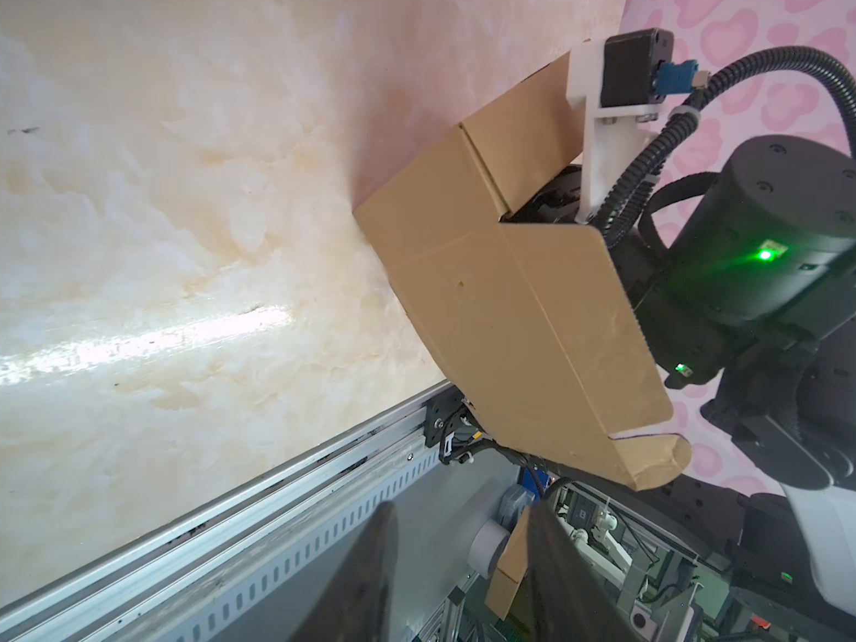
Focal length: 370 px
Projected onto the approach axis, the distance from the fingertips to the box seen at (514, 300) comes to 0.151 meters.
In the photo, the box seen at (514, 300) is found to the right of the gripper.
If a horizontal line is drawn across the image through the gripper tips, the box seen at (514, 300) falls above it.
